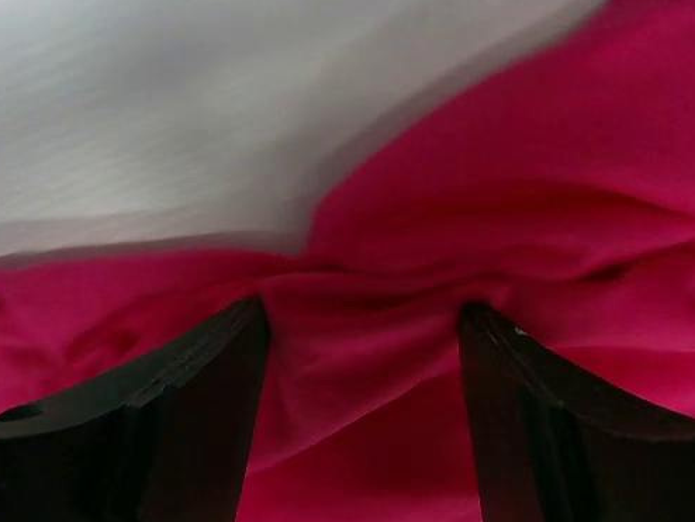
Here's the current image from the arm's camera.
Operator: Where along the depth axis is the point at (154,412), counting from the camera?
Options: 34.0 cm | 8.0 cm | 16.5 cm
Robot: 8.0 cm
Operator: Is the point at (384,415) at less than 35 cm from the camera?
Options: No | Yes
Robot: Yes
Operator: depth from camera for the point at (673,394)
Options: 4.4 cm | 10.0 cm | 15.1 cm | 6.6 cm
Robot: 15.1 cm
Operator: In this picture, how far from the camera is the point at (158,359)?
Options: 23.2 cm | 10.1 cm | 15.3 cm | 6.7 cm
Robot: 10.1 cm
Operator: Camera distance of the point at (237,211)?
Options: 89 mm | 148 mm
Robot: 148 mm
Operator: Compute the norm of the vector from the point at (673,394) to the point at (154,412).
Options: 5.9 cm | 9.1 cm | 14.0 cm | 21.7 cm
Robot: 14.0 cm
